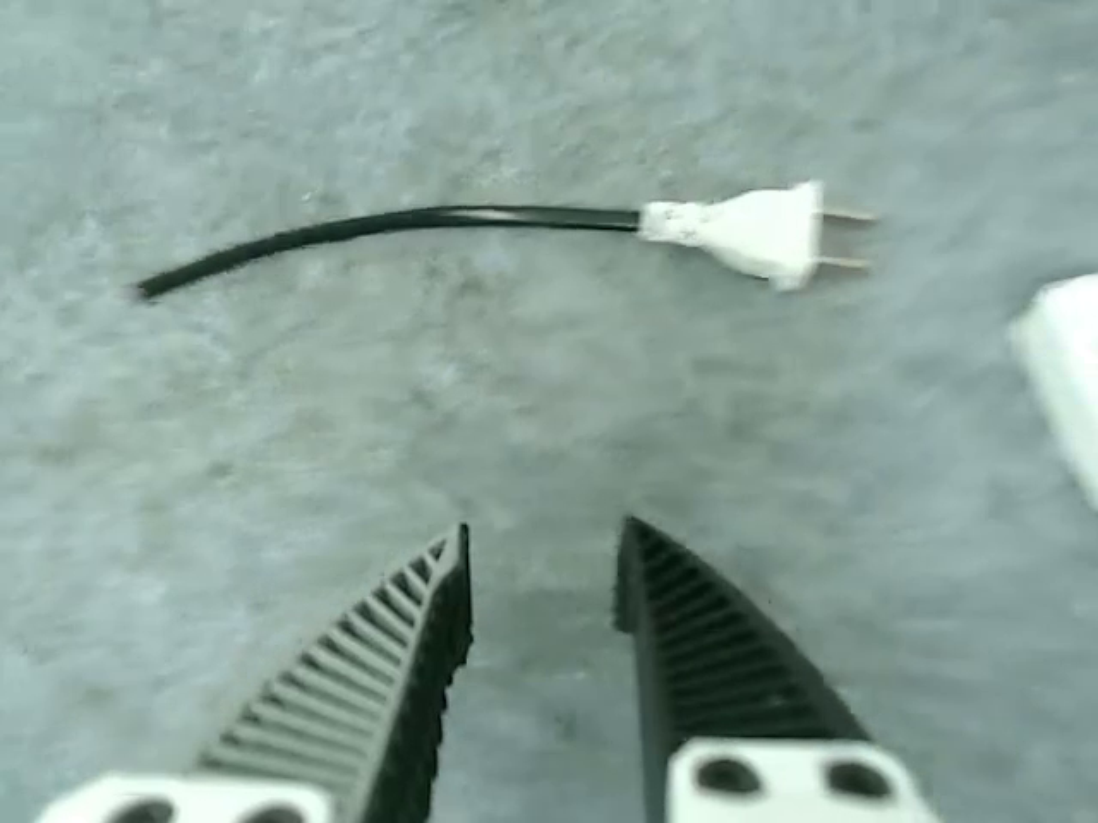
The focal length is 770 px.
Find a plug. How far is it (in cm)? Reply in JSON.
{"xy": [764, 232], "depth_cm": 17.9}
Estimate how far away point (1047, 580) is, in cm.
16.3
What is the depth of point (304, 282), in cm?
19.2
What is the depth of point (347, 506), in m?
0.17
